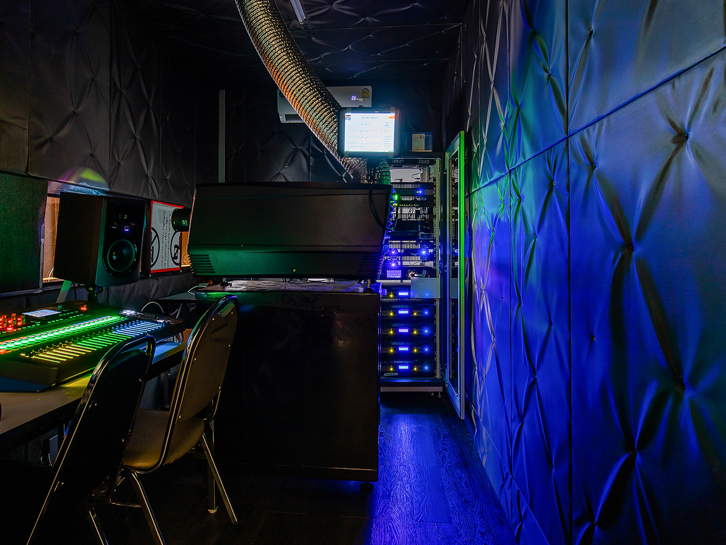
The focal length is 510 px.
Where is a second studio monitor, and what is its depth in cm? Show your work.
Pixel: (99, 239)
Edge pixels: (84, 284), (114, 197)
Size in pixels = √((114 - 84)² + (284 - 197)²) = 92 px
Physical size ≈ 38.4 cm
Distance = focal length × physical size / size in pixels = 510 × 38.4 / 92 = 212.9 cm
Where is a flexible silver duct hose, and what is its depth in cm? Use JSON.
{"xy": [290, 67], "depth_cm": 285.0}
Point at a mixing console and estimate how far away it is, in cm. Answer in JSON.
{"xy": [31, 339], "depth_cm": 152.4}
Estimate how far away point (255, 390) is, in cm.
219.7
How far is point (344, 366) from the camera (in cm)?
216.1
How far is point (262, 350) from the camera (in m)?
2.20
